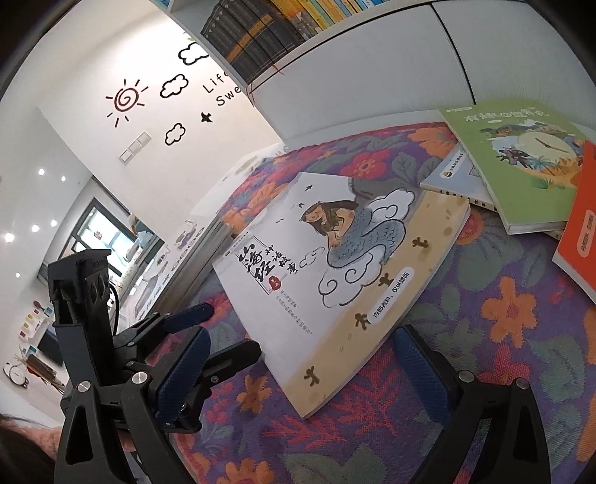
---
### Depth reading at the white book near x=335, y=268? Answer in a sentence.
The white book near x=335, y=268 sits 15.6 cm from the camera.

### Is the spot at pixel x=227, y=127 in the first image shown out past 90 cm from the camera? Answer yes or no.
Yes

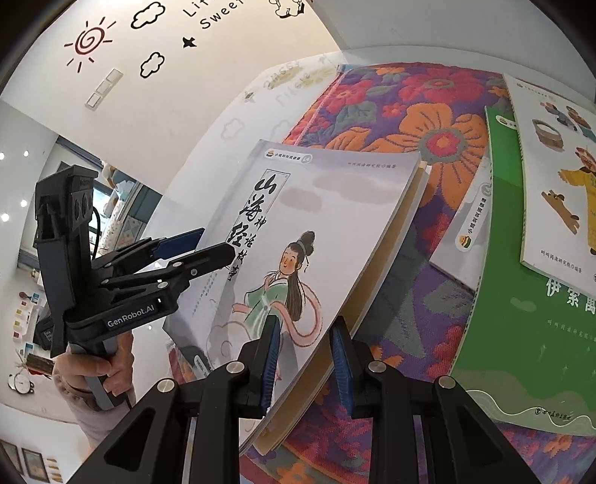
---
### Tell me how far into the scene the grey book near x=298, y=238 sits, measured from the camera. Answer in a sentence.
From the lens, the grey book near x=298, y=238 is about 15.3 cm away.

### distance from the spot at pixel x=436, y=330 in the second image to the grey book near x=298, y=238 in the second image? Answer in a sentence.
As the crow flies, the spot at pixel x=436, y=330 in the second image to the grey book near x=298, y=238 in the second image is 10.3 cm.

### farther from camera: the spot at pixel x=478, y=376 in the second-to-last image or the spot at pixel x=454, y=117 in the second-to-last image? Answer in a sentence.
For the spot at pixel x=478, y=376 in the second-to-last image versus the spot at pixel x=454, y=117 in the second-to-last image, the deeper object is the spot at pixel x=454, y=117 in the second-to-last image.

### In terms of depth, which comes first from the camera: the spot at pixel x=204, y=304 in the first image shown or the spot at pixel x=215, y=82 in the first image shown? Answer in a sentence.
Of the spot at pixel x=204, y=304 in the first image shown and the spot at pixel x=215, y=82 in the first image shown, the camera is closer to the spot at pixel x=204, y=304 in the first image shown.

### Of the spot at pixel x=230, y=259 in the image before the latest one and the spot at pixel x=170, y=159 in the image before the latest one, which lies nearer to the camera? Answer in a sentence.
Of the spot at pixel x=230, y=259 in the image before the latest one and the spot at pixel x=170, y=159 in the image before the latest one, the camera is closer to the spot at pixel x=230, y=259 in the image before the latest one.

